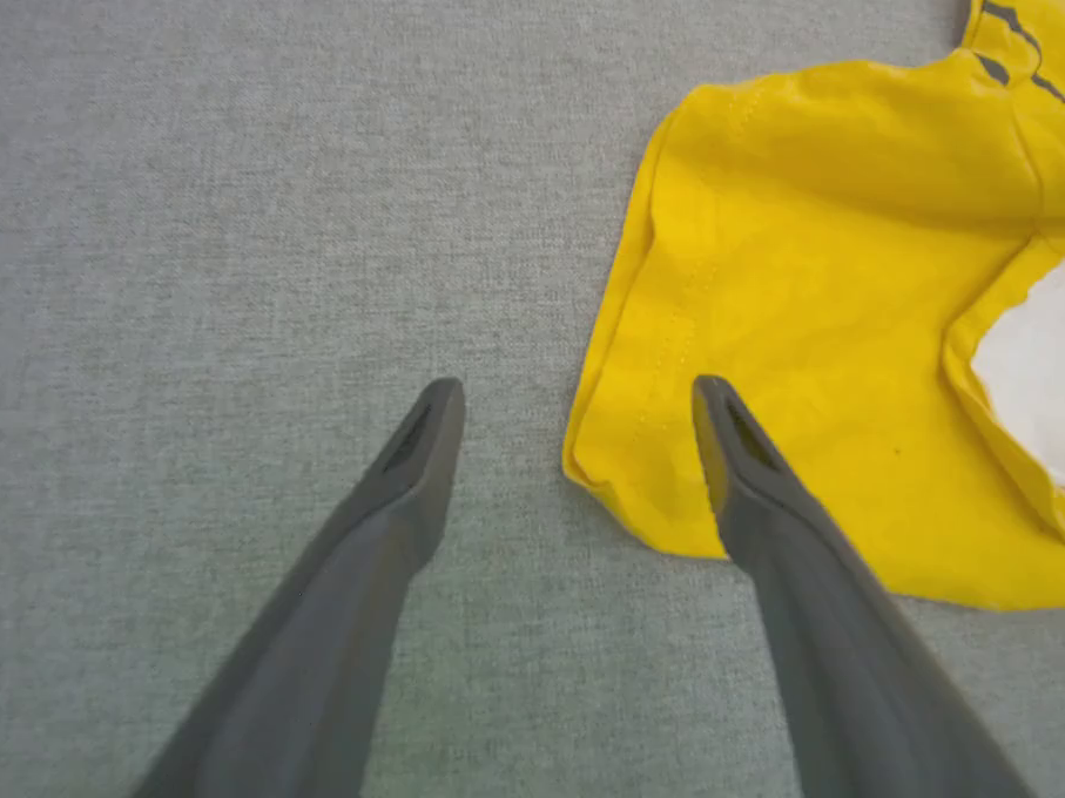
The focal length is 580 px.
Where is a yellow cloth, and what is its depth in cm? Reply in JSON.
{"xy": [868, 195], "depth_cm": 16.2}
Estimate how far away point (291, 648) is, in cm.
6.3
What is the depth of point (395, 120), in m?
0.161
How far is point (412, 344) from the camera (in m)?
0.139
